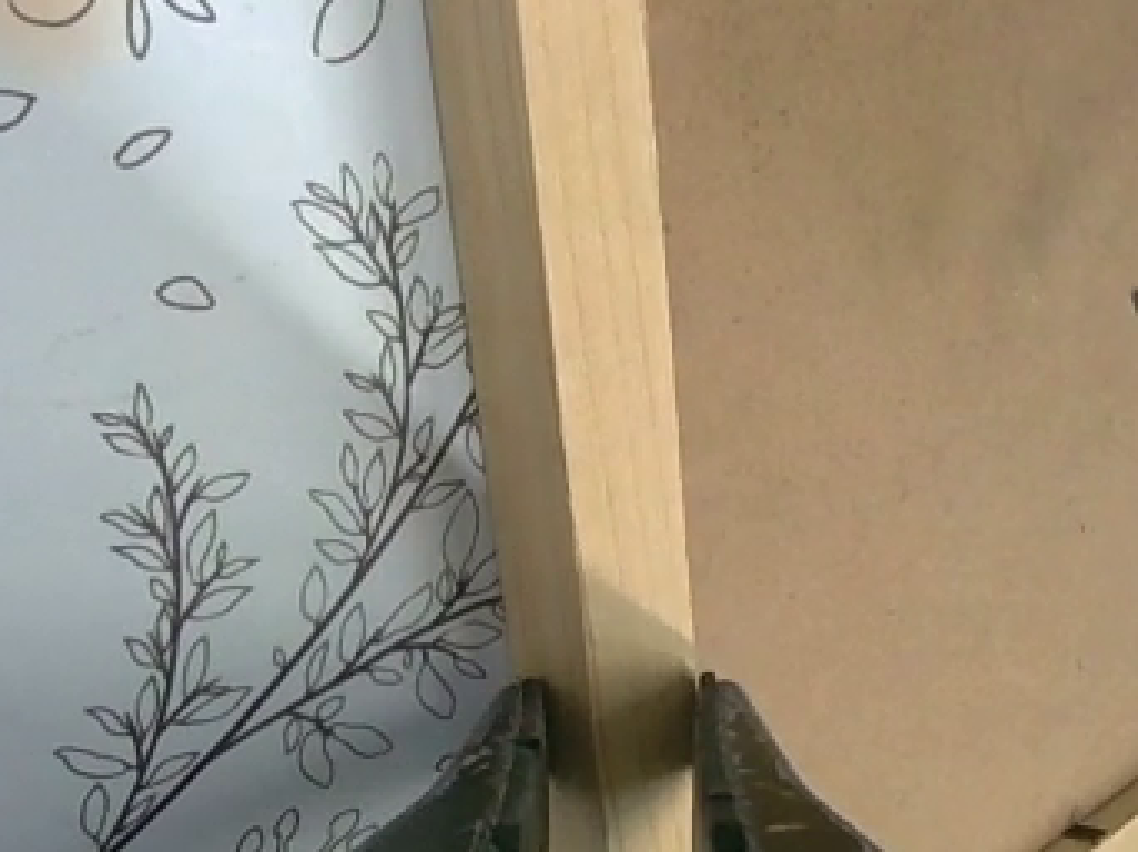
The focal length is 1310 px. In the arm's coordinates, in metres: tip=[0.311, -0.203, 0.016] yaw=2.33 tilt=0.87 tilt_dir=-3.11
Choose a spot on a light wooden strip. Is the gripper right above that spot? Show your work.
Light wooden strip: pixel (570, 347)
Spot straight below the gripper: (621, 721)
Offset right in the picture ≈ -0.010 m
Offset up in the picture ≈ 0.044 m
Picture right, in the arm's axes = (cos(yaw), sin(yaw)) = (cos(2.33), sin(2.33)) = (-0.688, 0.725)
Picture up, in the arm's axes = (-sin(yaw), cos(yaw)) = (-0.725, -0.688)
Move = offset right × picture right + offset up × picture up = -0.010 × (-0.688, 0.725) + 0.044 × (-0.725, -0.688) = (-0.025, -0.038) m
Target = tip + move = (0.311, -0.203) + (-0.025, -0.038) = (0.286, -0.241) m
Length of the move = √((-0.025)² + (-0.038)²) = 0.045 m
Lined up (within 0.02 m)? 0.045 ≥ 0.02, so no
